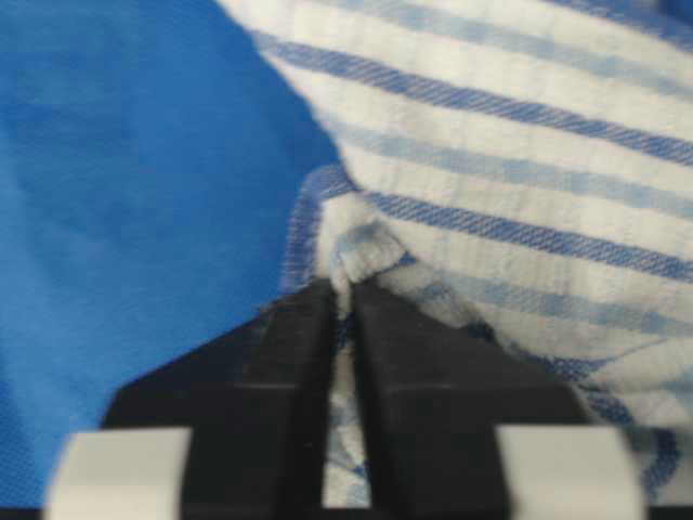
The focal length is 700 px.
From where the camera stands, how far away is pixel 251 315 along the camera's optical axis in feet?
0.48

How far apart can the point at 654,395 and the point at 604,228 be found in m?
0.06

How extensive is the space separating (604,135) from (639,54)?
0.02 metres

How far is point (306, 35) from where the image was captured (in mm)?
137

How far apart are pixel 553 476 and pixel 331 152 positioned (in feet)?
0.31

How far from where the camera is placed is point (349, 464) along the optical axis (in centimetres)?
14.2

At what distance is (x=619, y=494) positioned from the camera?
77 mm

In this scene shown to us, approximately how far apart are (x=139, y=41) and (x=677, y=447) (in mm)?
140

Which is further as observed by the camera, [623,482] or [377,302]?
[377,302]

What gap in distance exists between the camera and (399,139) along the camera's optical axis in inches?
5.37

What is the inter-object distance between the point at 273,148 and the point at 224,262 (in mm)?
29

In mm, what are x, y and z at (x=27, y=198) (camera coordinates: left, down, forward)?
(74, -17, 166)

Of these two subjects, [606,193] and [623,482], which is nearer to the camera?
[623,482]

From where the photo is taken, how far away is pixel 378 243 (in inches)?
5.47

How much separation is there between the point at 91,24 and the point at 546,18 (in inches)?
3.99

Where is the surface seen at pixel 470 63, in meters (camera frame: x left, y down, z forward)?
(-0.025, -0.040, 0.136)

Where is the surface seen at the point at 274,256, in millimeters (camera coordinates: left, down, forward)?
(15, -3, 160)

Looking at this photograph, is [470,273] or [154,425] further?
[470,273]

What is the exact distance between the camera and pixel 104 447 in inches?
3.10

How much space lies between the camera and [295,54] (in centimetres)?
13.8

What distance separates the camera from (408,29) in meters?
0.14
